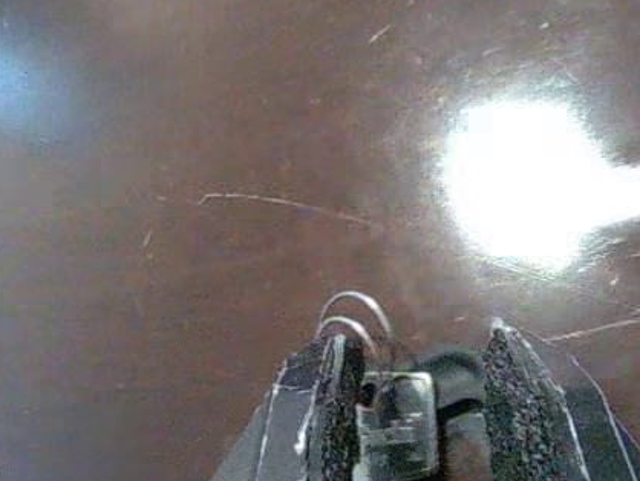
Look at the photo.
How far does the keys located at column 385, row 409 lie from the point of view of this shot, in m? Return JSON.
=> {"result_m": 0.12}
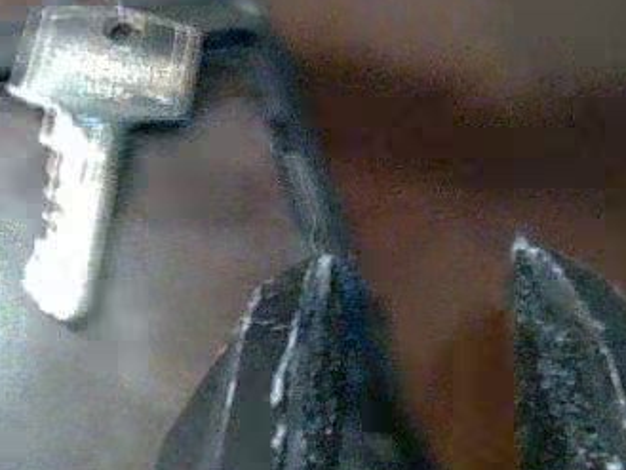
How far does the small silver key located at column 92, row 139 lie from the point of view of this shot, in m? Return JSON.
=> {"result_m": 0.12}
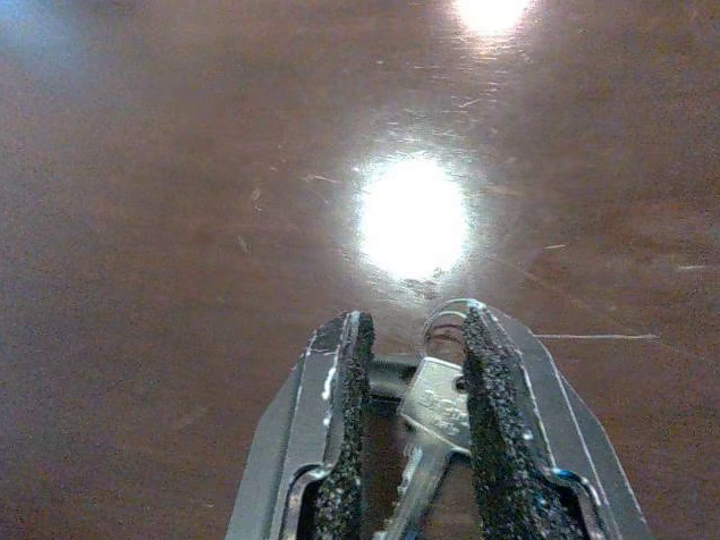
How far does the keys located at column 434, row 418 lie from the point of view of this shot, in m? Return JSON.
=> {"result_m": 0.11}
